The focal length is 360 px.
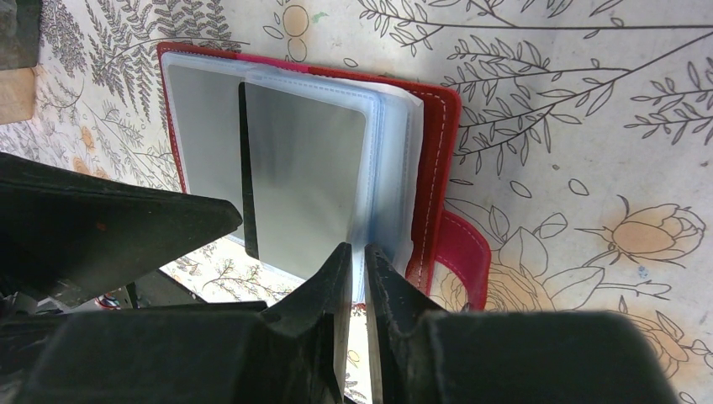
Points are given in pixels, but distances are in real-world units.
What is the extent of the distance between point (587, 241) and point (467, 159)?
4.3 centimetres

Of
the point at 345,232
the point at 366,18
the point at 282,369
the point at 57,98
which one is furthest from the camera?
the point at 57,98

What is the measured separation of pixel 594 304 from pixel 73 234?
173 millimetres

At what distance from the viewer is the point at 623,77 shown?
0.289ft

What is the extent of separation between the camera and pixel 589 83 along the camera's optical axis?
9.2cm

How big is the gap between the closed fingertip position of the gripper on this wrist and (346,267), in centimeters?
2.6

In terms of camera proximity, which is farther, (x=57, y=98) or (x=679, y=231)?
(x=57, y=98)

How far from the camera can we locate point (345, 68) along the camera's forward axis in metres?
0.131

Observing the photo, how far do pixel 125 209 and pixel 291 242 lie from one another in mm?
66

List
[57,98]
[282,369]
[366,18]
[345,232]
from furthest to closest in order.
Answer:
[57,98]
[345,232]
[366,18]
[282,369]

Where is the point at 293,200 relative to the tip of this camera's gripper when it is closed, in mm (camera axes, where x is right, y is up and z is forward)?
(-28, 21, 5)

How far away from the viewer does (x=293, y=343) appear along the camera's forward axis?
0.158 ft

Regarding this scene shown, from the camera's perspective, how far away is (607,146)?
0.095m

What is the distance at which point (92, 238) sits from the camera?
0.127m

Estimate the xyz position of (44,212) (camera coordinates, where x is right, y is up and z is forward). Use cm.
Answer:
(-10.1, -0.2, 11.5)

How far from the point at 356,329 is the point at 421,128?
11.4cm

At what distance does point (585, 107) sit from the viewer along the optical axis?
0.311 feet

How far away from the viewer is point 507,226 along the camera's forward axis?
4.69 inches

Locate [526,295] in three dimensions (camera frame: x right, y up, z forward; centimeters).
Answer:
(5.7, -3.1, 12.4)

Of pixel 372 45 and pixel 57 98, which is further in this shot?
pixel 57 98

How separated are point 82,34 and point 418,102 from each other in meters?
0.239

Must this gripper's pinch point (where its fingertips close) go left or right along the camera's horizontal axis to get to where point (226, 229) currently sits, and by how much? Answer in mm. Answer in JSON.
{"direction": "left", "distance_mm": 54}

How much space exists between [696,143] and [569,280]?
0.050 metres

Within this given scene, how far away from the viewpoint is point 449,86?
112 millimetres

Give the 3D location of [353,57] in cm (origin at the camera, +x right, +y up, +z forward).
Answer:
(-0.2, 5.2, 12.7)

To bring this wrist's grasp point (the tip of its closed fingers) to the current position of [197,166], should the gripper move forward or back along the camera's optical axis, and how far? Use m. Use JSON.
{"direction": "forward", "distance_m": 0.036}

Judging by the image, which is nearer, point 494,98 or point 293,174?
point 494,98
